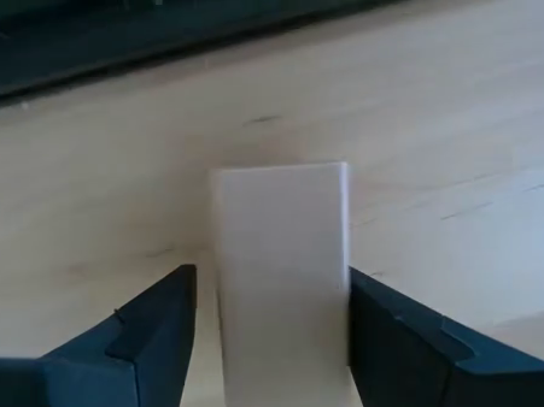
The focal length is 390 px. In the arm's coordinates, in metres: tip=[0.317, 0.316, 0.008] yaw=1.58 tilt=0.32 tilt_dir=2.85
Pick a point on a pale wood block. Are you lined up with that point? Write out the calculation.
Pale wood block: at (282, 217)
Going straight down, the gripper lands at: (262, 288)
Offset right in the picture ≈ 0.000 m
Offset up in the picture ≈ 0.021 m
Picture right, in the arm's axes = (cos(yaw), sin(yaw)) = (cos(1.58), sin(1.58)) = (-0.009, 1.000)
Picture up, in the arm's axes = (-sin(yaw), cos(yaw)) = (-1.000, -0.009)
Move = offset right × picture right + offset up × picture up = 0.000 × (-0.009, 1.000) + 0.021 × (-1.000, -0.009) = (-0.021, 0.000) m
New position = tip + move = (0.317, 0.316) + (-0.021, 0.000) = (0.296, 0.316) m
Distance to move = √((-0.021)² + 0.000²) = 0.021 m
Lined up (within 0.02 m)? 0.021 ≥ 0.02, so no
